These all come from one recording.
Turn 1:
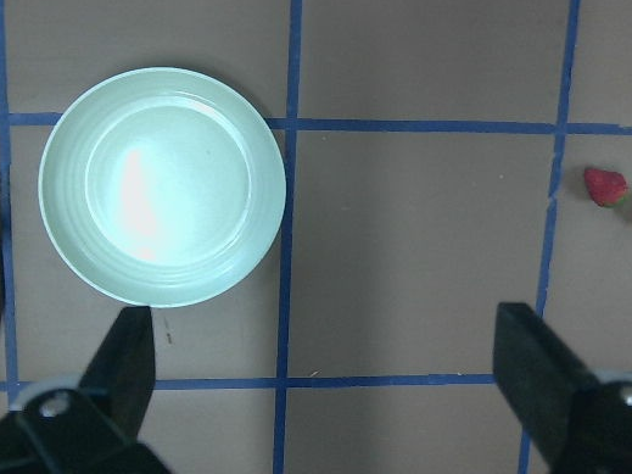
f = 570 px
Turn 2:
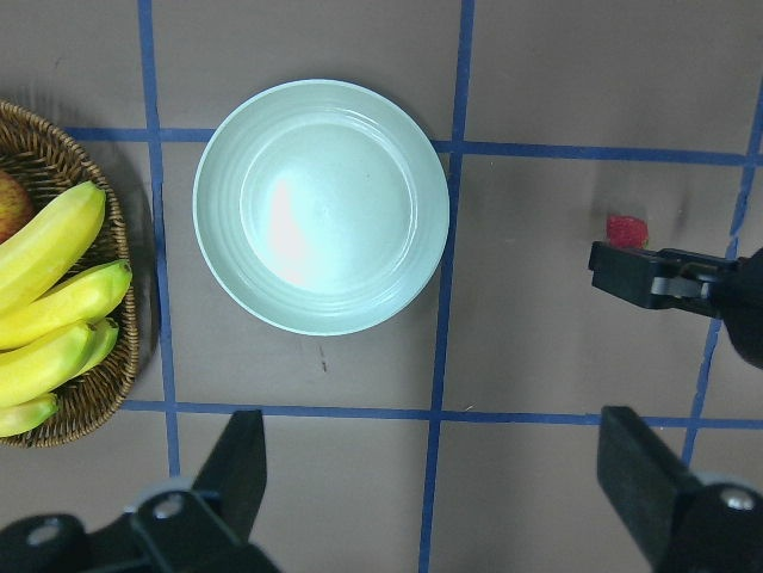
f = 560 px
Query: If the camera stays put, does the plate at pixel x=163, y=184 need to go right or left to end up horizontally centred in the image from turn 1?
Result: Right.
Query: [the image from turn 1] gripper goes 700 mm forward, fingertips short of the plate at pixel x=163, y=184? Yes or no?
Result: No.
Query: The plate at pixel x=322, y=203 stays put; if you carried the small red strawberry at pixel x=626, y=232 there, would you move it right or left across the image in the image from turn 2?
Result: Left.
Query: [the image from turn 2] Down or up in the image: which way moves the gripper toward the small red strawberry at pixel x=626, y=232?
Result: Up.
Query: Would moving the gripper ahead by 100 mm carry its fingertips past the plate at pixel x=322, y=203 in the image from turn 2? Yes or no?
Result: No.
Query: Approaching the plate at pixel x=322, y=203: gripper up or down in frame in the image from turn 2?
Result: Up.
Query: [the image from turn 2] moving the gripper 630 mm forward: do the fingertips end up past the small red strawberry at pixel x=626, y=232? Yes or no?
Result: Yes.
